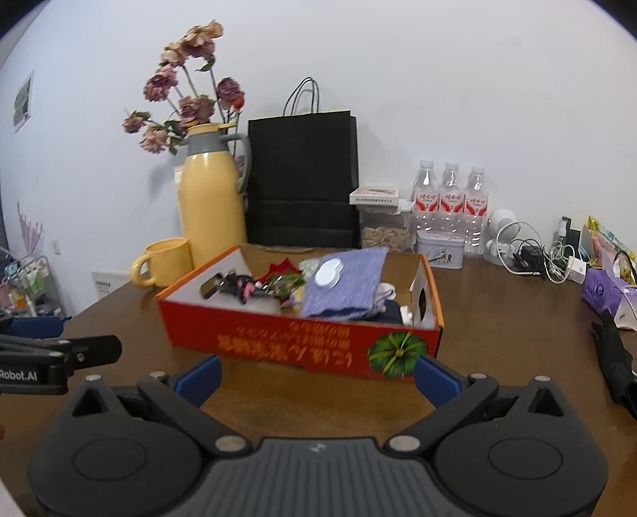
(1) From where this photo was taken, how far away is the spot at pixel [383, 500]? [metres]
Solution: 0.04 m, roughly.
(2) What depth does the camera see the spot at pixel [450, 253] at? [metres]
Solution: I'd say 0.59 m.
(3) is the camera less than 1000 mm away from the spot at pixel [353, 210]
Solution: yes
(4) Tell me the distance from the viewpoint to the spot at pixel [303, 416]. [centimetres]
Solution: It's about 26 cm away.
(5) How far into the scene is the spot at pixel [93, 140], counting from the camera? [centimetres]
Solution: The spot at pixel [93, 140] sits about 84 cm away.
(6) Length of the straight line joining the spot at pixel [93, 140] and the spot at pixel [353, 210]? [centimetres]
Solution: Best guess: 112 cm.
